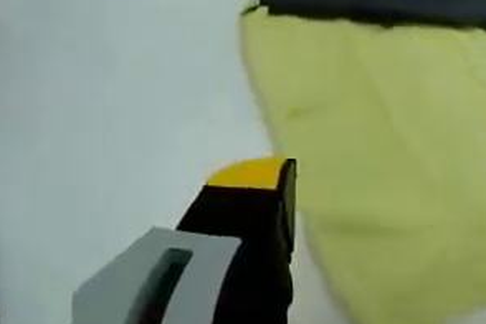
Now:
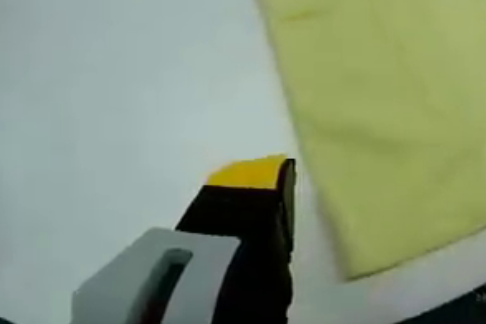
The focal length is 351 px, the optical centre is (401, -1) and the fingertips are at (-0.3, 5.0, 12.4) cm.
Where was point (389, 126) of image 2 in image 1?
[395, 212]
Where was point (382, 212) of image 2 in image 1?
[393, 293]
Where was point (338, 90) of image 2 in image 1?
[341, 180]
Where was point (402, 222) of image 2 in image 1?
[413, 301]
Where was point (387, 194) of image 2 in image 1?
[397, 276]
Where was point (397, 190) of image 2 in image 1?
[407, 272]
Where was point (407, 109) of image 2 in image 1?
[412, 193]
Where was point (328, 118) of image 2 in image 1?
[334, 213]
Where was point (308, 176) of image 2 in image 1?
[315, 264]
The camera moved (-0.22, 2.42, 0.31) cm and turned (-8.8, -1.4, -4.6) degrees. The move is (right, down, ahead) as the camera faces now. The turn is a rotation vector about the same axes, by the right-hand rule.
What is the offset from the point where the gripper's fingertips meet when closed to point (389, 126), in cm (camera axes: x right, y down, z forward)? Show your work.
In image 1: (395, 212)
Lens distortion: too large to triangulate
Depth by eye ≈ 20.0 cm
Right of the camera ≈ -0.7 cm
Down from the camera ≈ 7.6 cm
From the fingertips = (right, down, depth) - fingertips = (-0.7, 7.6, 20.0) - (-0.3, 5.0, 12.4) = (-0.4, 2.6, 7.6) cm
Between the fingers? no
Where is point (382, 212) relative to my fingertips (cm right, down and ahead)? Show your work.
In image 1: (393, 293)
Lens distortion: too large to triangulate
Depth by eye ≈ 15.9 cm
Right of the camera ≈ -1.0 cm
Down from the camera ≈ 11.1 cm
From the fingertips = (right, down, depth) - fingertips = (-1.0, 11.1, 15.9) - (-0.3, 5.0, 12.4) = (-0.7, 6.1, 3.5) cm
Between the fingers? no
